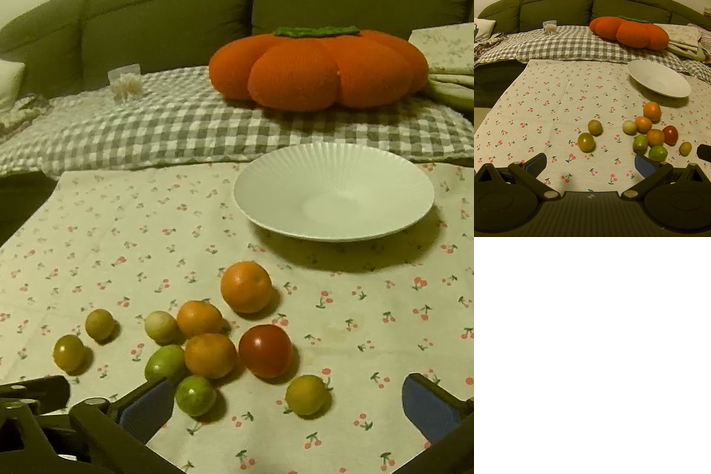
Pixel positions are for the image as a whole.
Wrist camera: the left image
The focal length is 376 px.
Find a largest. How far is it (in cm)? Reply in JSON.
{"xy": [246, 287], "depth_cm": 29.1}
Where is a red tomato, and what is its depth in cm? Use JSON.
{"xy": [265, 350], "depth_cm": 25.1}
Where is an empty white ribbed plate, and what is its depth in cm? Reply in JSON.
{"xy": [289, 188], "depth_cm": 42.3}
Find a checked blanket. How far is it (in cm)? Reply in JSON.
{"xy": [215, 128], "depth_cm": 51.0}
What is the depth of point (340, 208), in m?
0.408
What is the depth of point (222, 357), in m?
0.249
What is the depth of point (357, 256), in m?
0.353
